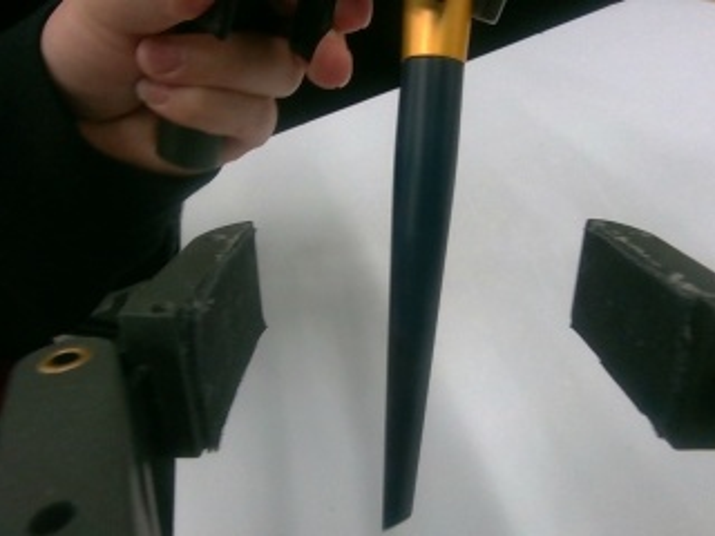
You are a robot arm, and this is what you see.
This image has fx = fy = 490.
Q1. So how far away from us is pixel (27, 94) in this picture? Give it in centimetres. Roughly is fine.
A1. The depth is 19 centimetres.

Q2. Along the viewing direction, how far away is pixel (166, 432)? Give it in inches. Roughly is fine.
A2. The camera is 3 inches from pixel (166, 432).

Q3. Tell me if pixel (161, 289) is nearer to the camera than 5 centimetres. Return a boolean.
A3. False

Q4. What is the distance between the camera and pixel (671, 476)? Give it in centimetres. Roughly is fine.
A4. 16 centimetres.

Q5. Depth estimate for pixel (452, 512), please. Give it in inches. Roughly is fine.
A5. Somewhere near 7 inches.

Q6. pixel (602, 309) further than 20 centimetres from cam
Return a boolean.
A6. False

